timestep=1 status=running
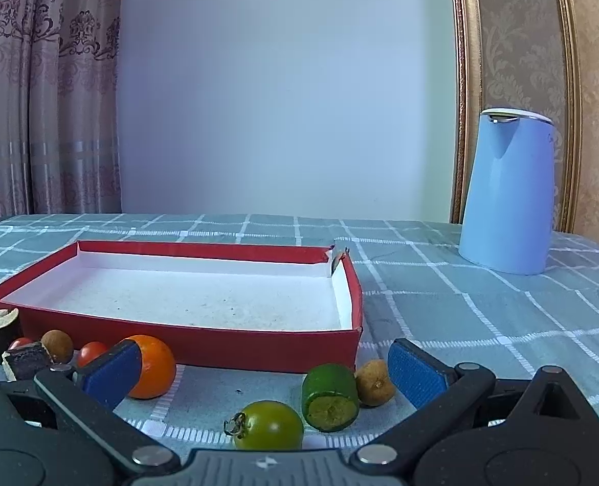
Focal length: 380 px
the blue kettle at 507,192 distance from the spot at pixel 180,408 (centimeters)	48.5
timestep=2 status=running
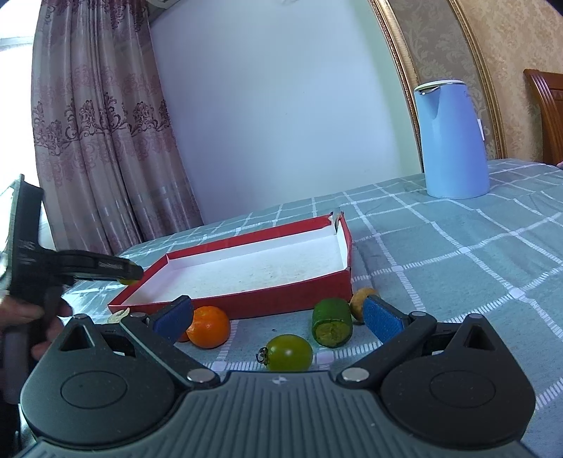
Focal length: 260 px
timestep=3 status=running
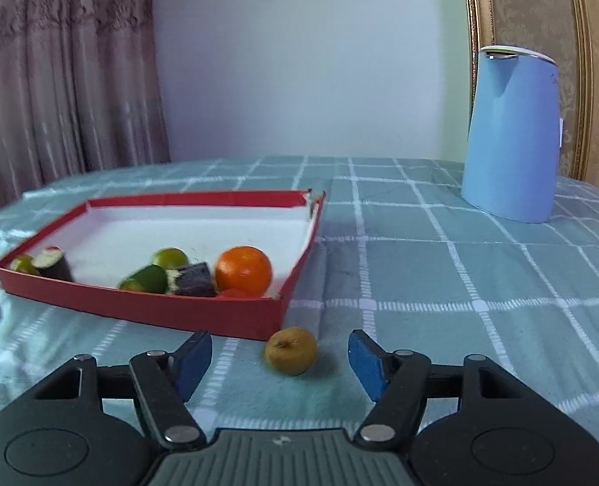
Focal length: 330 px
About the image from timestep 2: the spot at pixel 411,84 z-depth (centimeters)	79.6
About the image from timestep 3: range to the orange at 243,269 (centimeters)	23.0
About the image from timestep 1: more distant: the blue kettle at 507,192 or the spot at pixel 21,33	spot at pixel 21,33
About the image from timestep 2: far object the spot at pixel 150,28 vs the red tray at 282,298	spot at pixel 150,28
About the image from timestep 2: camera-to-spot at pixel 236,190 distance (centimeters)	137.6
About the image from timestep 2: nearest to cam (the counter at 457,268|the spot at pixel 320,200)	counter at 457,268
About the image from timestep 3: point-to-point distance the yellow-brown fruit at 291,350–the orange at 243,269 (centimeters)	7.9
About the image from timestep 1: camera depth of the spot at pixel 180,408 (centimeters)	20.8
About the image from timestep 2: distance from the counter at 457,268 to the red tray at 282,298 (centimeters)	18.7
